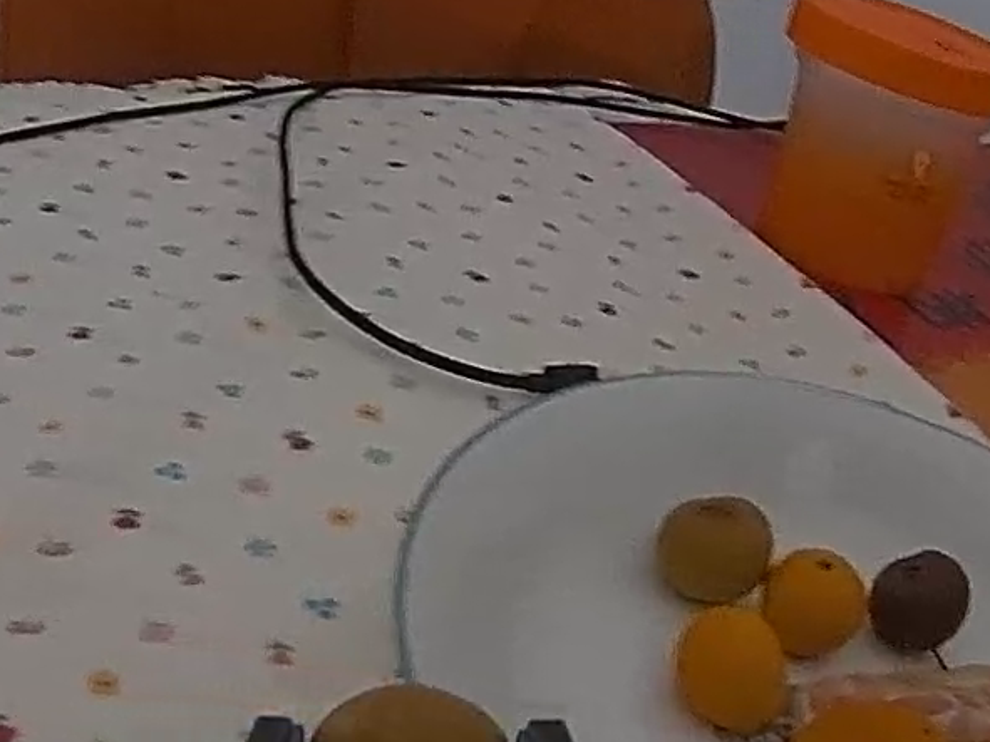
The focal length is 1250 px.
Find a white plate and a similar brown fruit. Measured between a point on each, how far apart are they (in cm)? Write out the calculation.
White plate: at (550, 489), depth: about 28.5 cm
Similar brown fruit: at (712, 548), depth: about 28.4 cm
Gap in the image plane: about 4.1 cm
Depth gap = 28.5 - 28.4 = 0.1 cm
Total distance = sqrt(gap in the image plane^2 + depth gap^2) = sqrt(4.1^2 + 0.1^2) = 4.1 cm
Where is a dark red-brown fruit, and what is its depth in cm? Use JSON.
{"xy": [917, 598], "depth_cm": 28.4}
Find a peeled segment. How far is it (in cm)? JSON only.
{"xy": [985, 711], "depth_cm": 24.5}
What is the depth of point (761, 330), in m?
0.436
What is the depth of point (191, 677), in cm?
25.7
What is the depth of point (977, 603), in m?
0.301
